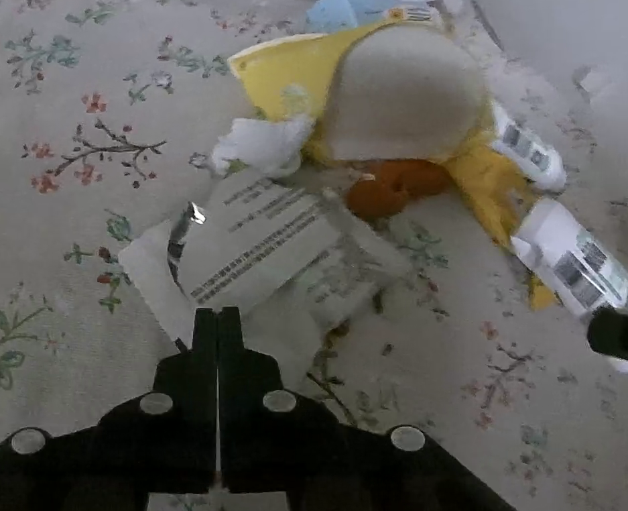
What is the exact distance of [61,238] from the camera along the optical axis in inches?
4.93

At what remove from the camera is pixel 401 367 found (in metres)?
0.162

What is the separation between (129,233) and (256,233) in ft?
0.152

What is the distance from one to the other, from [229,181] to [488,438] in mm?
163

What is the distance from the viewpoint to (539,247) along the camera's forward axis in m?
0.179

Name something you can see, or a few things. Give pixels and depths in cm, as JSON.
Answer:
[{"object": "printed wrapper", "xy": [271, 246], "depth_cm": 14.5}]

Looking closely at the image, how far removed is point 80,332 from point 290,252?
0.078 metres

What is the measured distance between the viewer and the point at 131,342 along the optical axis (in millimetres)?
122

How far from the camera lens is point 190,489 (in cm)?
6.4

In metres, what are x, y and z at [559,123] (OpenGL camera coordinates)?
(0.287, 0.135, -0.388)

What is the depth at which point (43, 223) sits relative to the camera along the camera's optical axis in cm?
12.4

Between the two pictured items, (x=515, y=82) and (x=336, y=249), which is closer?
(x=336, y=249)

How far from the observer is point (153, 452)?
65mm

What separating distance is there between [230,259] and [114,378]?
0.056 metres

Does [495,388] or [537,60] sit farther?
[537,60]

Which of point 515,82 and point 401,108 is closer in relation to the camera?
point 401,108

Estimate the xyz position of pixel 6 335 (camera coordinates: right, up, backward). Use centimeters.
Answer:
(-9.6, -2.9, -10.3)

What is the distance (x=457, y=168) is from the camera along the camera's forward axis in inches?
8.47
